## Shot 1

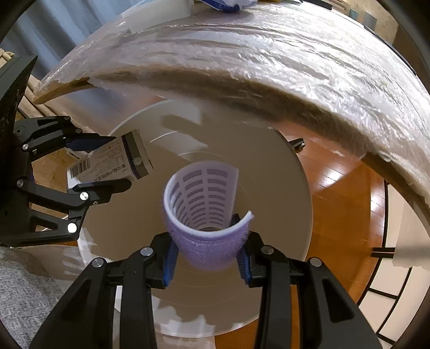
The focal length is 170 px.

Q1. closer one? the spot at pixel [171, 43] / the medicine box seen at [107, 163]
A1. the spot at pixel [171, 43]

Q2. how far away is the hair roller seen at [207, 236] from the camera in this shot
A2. about 6.5 cm

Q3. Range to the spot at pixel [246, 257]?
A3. about 7.4 cm

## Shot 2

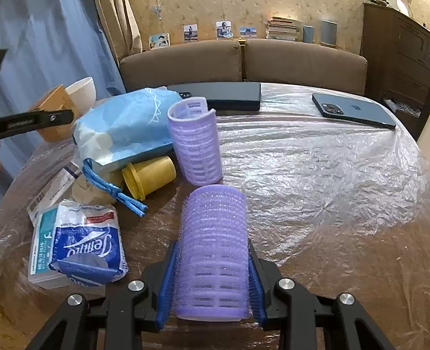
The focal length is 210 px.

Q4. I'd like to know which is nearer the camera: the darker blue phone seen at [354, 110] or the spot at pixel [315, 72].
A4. the darker blue phone seen at [354, 110]

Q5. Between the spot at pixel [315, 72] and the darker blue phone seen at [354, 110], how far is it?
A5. about 134.7 cm

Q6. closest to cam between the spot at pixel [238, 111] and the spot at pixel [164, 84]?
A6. the spot at pixel [238, 111]

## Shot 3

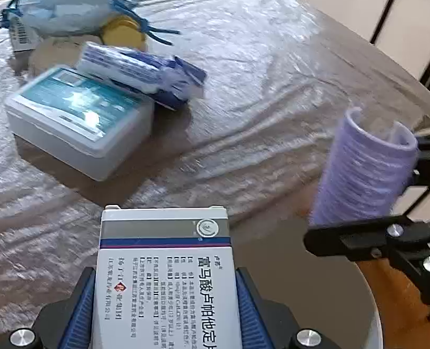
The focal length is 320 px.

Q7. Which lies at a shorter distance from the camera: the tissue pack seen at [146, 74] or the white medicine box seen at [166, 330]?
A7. the white medicine box

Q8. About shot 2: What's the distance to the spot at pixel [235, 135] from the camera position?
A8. about 25.7 cm

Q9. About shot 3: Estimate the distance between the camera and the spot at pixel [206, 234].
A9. about 10.2 cm

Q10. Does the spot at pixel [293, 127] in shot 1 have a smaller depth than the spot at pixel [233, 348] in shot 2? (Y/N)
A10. Y

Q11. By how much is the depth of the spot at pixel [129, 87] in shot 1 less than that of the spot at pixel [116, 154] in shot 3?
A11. 10.5 cm

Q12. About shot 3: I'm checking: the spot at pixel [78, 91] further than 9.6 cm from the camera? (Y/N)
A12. Y

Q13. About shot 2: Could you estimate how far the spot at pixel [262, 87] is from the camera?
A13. about 35.1 cm

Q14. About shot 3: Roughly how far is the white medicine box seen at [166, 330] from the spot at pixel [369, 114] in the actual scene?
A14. about 29.8 cm

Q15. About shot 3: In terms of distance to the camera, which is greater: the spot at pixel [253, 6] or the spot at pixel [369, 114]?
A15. the spot at pixel [253, 6]

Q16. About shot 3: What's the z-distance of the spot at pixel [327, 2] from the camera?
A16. about 111.7 cm

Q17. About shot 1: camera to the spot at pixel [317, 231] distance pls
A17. about 82.1 cm

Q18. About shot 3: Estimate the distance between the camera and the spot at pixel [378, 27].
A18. about 103.2 cm

